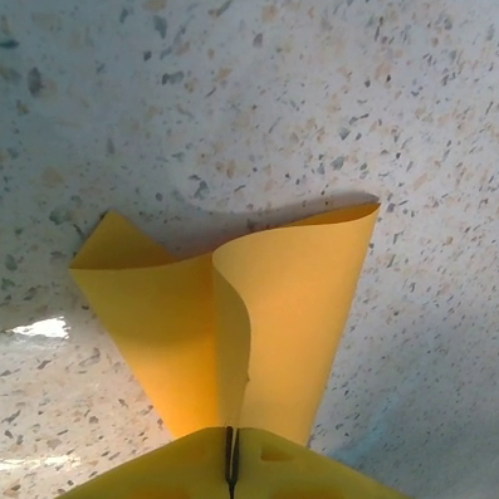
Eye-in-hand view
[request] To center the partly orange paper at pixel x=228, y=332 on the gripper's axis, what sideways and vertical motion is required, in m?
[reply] 0.001 meters to the left and 0.005 meters up, roughly.
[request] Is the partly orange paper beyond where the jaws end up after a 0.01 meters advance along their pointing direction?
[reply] yes
